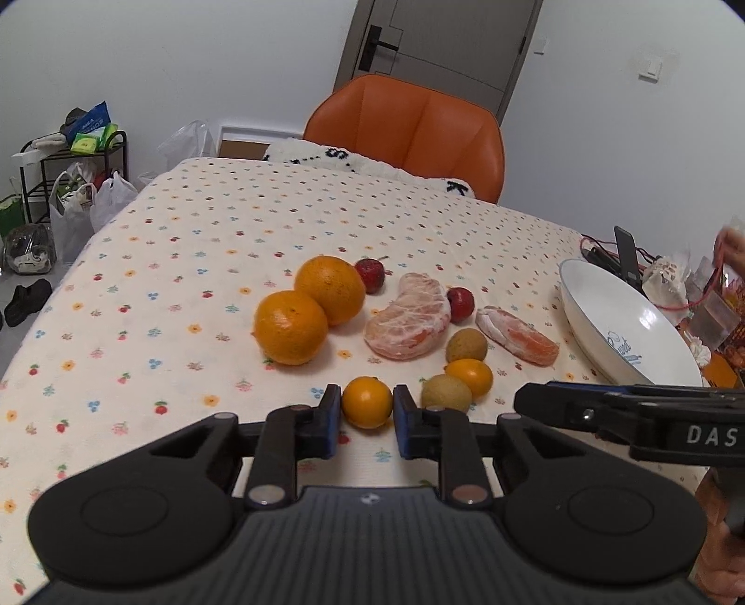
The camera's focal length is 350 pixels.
Query: Which way would a fan aimed from the greenish fruit at pixel 446,391 at the small orange fruit at pixel 291,326 push the air, right or left as seen by the camera?
Result: left
Query: As the camera sees it, on which side, left or right, is the greenish fruit at pixel 446,391 free to be touched without a sideways swipe also catching the small orange fruit at pixel 291,326?
Result: right
Query: If the robot collected items in top-down order as shown in the photo, which of the greenish fruit at pixel 446,391 or the red fruit at pixel 461,299 would be collected later?
Result: the greenish fruit
Query: If the white plate at pixel 619,328 were pushed to the right in the image, would it end up nearer the photo's centre?
Result: no
